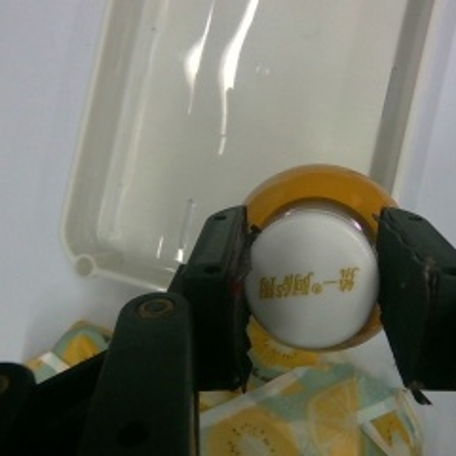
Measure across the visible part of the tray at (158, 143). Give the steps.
Physical span ≈ 18.7 cm
Edge pixels: (90, 104), (368, 163)
Span in the image = √((368 − 90)² + (163 − 104)²) = 284 px
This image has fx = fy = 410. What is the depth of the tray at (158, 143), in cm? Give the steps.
Distance from the camera = focal length × physical span ÷ span in the image = 410 × 18.7 ÷ 284 = 27.0 cm
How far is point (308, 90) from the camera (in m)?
0.281
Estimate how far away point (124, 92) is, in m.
0.291
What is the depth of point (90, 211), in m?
0.288
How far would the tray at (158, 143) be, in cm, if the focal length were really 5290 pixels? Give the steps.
Distance from the camera = focal length × physical span ÷ span in the image = 5290 × 18.7 ÷ 284 = 348.3 cm
